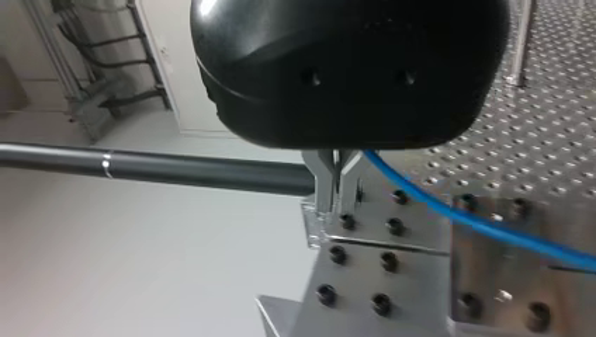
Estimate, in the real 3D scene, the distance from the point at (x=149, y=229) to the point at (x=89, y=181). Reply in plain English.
Just about 1.5 ft.
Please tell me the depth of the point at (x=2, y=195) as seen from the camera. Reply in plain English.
Depth: 5.4 ft.
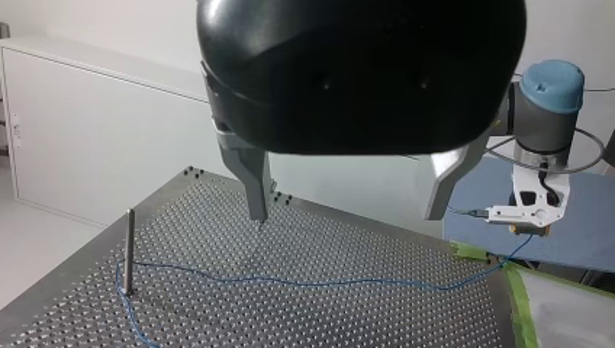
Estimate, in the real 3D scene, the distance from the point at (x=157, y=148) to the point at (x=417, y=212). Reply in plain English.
Just about 3.3 ft.
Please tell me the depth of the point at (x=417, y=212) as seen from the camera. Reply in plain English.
Depth: 5.2 ft.
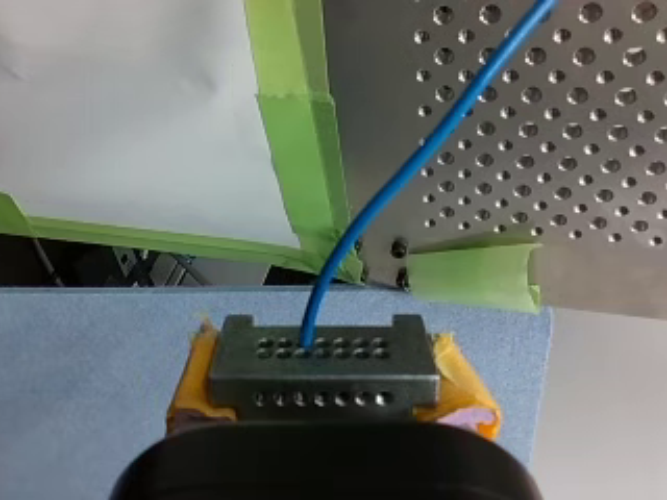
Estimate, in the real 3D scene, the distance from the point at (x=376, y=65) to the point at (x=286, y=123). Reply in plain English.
Just about 0.2 ft.
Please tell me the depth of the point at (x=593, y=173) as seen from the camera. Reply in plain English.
Depth: 1.1 ft.
